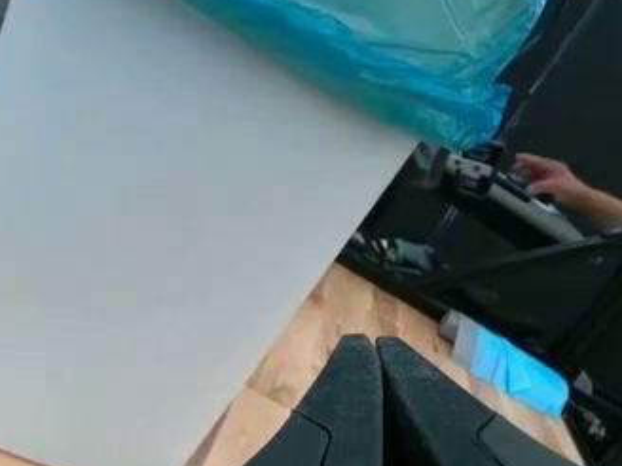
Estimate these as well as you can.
**Distance from the point at x=541, y=144 to the point at x=88, y=326?
A) 97.7 inches B) 48.6 inches C) 24.2 inches D) 12.0 inches**
A) 97.7 inches

**Give the depth of the point at x=366, y=404 relative to the camera.
A) 3.0 inches B) 1.5 inches**
A) 3.0 inches

**Estimate how far from the lens the point at x=541, y=144 is.
A) 98.0 inches B) 182.2 inches**
A) 98.0 inches

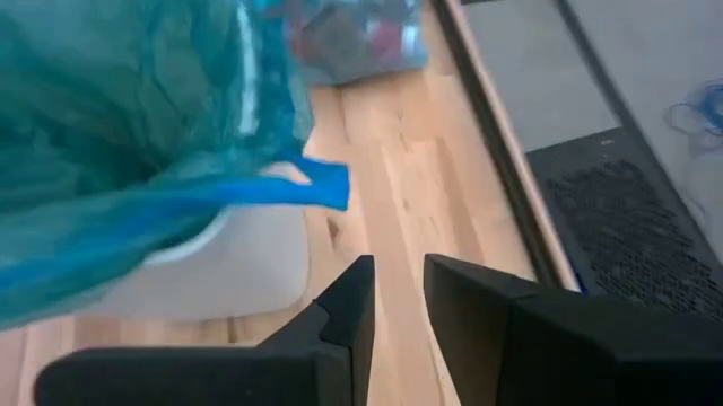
**Distance from the point at x=208, y=374 to the point at x=132, y=64?
A) 6.9 inches B) 3.6 inches C) 25.5 inches D) 13.3 inches**
A) 6.9 inches

**Give the depth of the point at x=534, y=53 relative to the camera.
A) 61.6 inches B) 277.2 inches C) 29.1 inches D) 130.7 inches**
A) 61.6 inches

**Estimate how far from the lens the point at x=362, y=333 is.
A) 2.7 inches B) 0.8 inches C) 1.4 inches**
A) 2.7 inches

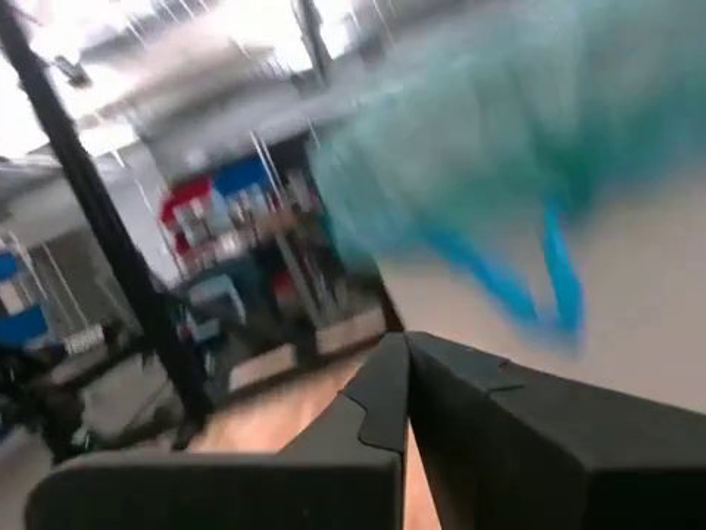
**Distance from the point at x=206, y=80 to the point at x=103, y=133?
A) 111.5 inches B) 72.8 inches C) 47.6 inches**
C) 47.6 inches

**Give the depth of the point at x=309, y=420 relative to the camera.
A) 34.9 inches B) 24.8 inches C) 17.7 inches D) 49.1 inches**
B) 24.8 inches

**Estimate how far from the lens the point at x=103, y=133 is.
A) 193.0 inches B) 414.5 inches**
A) 193.0 inches

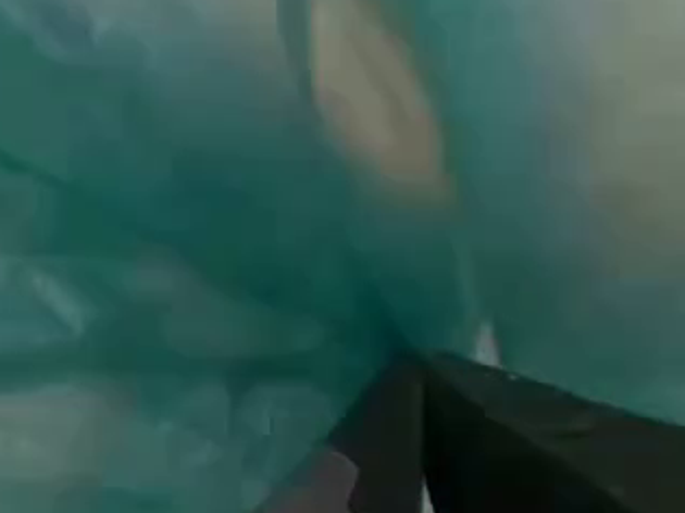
**Distance from the point at x=479, y=368 to the point at x=309, y=498?
A) 1.8 inches B) 1.0 inches**
A) 1.8 inches

**Give the depth of the point at x=309, y=498 relative to the camera.
A) 3.7 inches B) 2.4 inches**
B) 2.4 inches

**Estimate how far from the lens the point at x=488, y=403 is.
A) 3.1 inches B) 4.4 inches**
A) 3.1 inches

